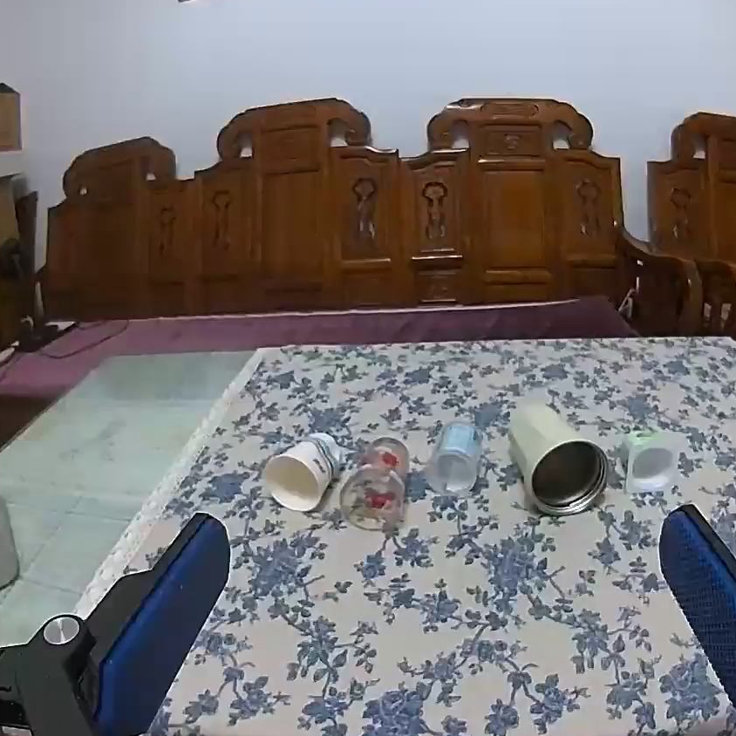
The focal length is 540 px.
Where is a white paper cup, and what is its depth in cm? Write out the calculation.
Location: (303, 466)
Opposite edges: (291, 447), (323, 499)
Size in the image = √((323 − 291)² + (499 − 447)²) = 61 px
Real size ≈ 6.7 cm
Distance from the camera = focal length × real size / size in the image = 540 × 6.7 / 61 = 59.3 cm
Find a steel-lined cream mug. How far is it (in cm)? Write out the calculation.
Location: (555, 459)
Opposite edges: (518, 468), (593, 442)
Size in the image = √((593 − 518)² + (468 − 442)²) = 79 px
Real size ≈ 8.6 cm
Distance from the camera = focal length × real size / size in the image = 540 × 8.6 / 79 = 58.8 cm
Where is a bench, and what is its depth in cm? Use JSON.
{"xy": [447, 326], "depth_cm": 147.3}
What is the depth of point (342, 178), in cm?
163.1
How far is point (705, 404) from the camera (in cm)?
78.3
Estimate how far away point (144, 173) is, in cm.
162.4
